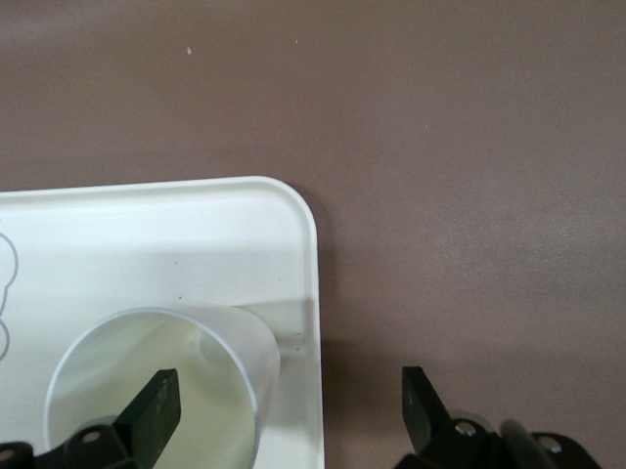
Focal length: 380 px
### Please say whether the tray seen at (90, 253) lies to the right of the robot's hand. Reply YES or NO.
NO

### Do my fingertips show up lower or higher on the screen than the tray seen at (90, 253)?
lower

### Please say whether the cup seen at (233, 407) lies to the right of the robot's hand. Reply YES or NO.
NO

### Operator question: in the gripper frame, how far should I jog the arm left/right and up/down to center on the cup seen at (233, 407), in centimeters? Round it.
3 cm left; 4 cm down

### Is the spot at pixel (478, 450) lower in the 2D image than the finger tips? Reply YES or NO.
YES

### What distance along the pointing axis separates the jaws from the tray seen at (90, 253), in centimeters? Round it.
7 cm

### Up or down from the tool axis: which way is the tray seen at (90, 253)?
up

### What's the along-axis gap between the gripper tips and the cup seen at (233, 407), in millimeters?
35 mm

